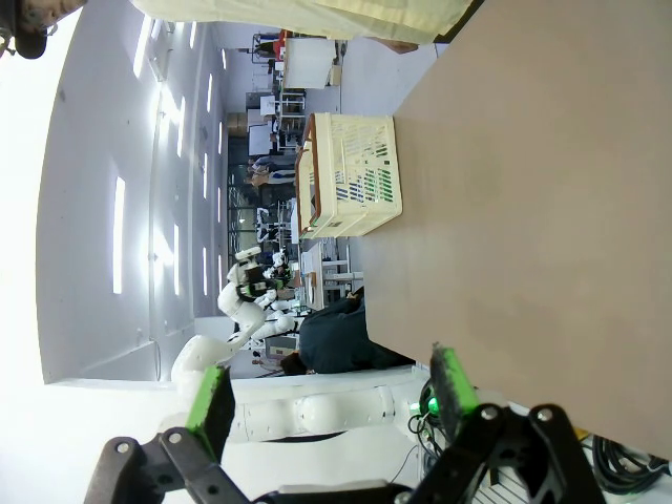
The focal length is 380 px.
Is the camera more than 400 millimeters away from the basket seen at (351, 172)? Yep.
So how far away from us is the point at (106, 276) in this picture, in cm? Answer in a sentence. The point at (106, 276) appears at a camera distance of 269.7 centimeters.
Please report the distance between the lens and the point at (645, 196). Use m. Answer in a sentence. From where the picture was taken, the point at (645, 196) is about 0.266 meters away.
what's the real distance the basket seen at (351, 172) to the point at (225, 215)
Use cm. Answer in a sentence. The segment joining the basket seen at (351, 172) and the point at (225, 215) has a length of 456.7 centimeters.
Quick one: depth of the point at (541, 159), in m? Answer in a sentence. From where the picture was taken, the point at (541, 159) is about 0.412 meters away.
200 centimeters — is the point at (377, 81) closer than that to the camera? Nope.
